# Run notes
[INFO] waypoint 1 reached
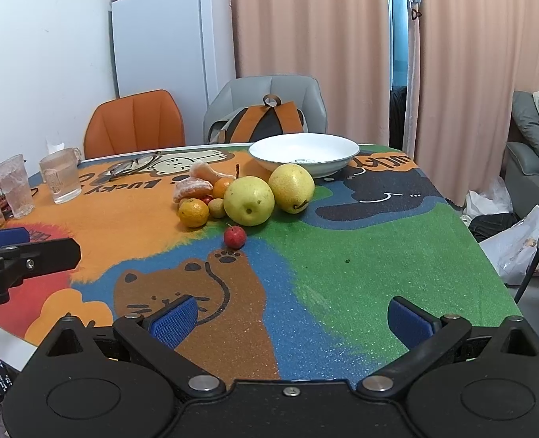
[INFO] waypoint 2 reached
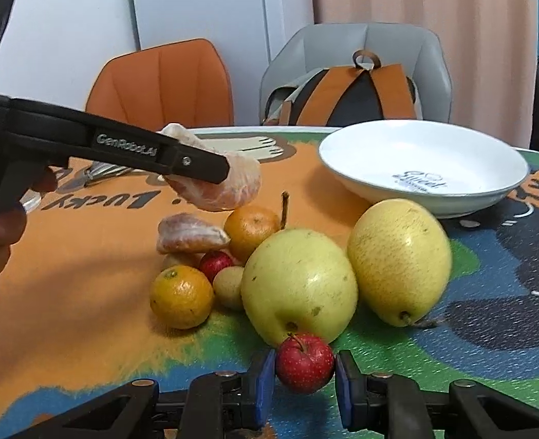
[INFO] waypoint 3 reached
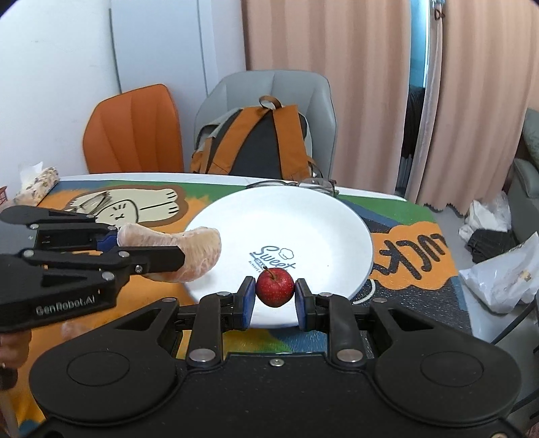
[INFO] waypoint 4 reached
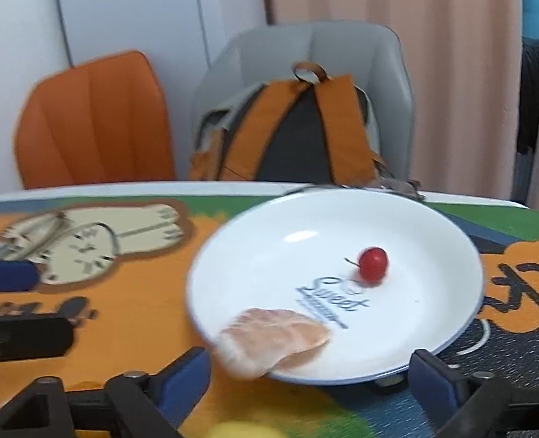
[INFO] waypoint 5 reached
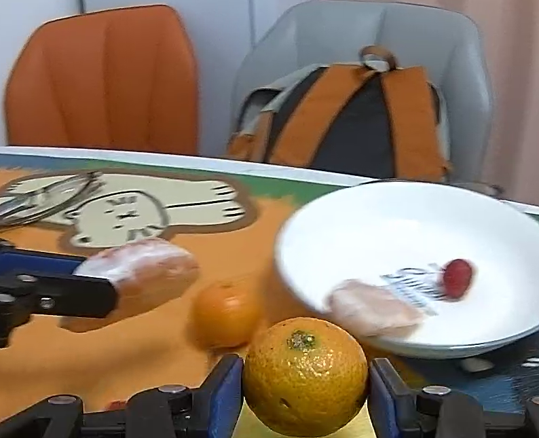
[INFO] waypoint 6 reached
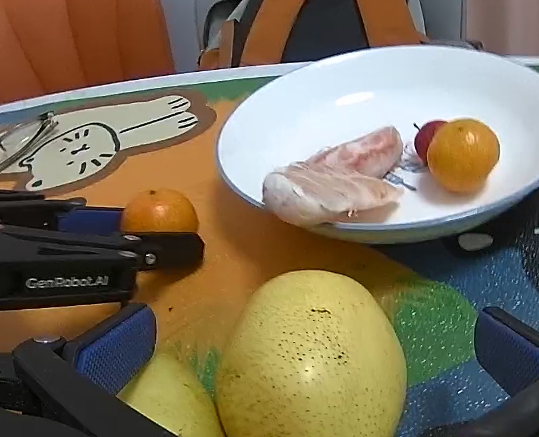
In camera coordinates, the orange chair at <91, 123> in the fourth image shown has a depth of 105.9cm.
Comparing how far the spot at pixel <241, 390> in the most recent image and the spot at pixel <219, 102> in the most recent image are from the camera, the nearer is the spot at pixel <241, 390> in the most recent image.
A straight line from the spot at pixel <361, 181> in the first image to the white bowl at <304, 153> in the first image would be 16.2cm long.
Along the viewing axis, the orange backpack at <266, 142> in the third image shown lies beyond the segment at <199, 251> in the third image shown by 45.9cm.
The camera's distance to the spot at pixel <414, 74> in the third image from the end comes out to 130.9cm.
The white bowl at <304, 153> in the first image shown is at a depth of 59.4cm.
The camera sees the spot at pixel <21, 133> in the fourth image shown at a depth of 97.2cm.
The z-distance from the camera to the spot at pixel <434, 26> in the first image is 124.8cm.
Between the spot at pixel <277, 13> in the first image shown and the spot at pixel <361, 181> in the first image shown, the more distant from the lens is the spot at pixel <277, 13> in the first image shown.
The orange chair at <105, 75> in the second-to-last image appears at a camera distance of 113.5cm.
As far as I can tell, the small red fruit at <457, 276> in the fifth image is 32.4cm from the camera.
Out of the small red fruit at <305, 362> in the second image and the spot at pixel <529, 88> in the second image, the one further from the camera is the spot at pixel <529, 88> in the second image.
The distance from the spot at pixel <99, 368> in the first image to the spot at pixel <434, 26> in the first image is 193.2cm.
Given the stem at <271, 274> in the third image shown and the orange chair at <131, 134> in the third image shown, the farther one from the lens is the orange chair.
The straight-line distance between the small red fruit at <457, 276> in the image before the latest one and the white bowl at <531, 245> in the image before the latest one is 7.3cm.
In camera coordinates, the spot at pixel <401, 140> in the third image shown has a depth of 129.1cm.
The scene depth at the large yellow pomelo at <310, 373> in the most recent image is 12.0cm.
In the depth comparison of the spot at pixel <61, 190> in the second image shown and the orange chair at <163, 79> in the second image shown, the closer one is the spot at pixel <61, 190> in the second image shown.
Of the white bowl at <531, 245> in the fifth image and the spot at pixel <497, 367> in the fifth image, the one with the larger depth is the white bowl at <531, 245> in the fifth image.
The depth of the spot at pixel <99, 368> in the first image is 5.5cm.
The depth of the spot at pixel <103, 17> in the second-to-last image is 113.6cm.
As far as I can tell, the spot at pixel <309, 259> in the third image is 27.8cm from the camera.
